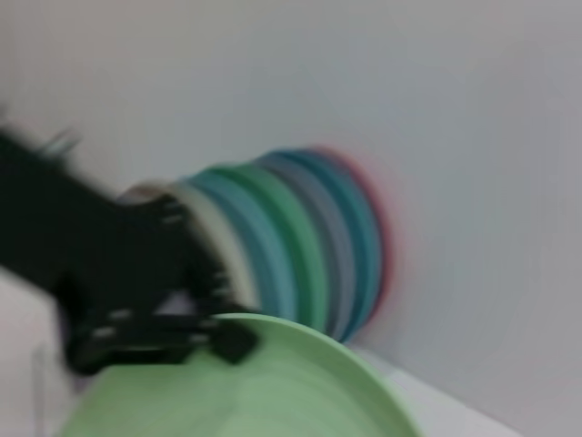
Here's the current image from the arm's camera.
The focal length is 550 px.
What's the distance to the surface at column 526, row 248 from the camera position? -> 41.8cm
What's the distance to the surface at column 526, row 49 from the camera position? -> 38.1cm
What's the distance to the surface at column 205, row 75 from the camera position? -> 61.1cm
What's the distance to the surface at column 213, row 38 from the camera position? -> 58.8cm
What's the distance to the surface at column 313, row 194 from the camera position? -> 44.3cm
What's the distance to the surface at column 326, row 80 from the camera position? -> 50.0cm
